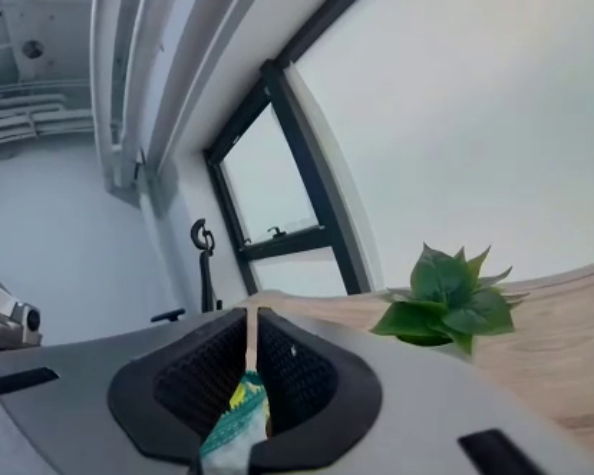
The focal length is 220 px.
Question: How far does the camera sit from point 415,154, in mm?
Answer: 709

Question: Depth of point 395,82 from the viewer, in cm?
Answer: 65.0

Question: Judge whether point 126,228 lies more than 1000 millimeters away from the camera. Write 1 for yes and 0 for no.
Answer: 1

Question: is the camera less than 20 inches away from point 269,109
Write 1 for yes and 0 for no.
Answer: 0

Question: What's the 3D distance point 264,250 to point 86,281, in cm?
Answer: 184.1

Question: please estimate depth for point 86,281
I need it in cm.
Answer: 151.3

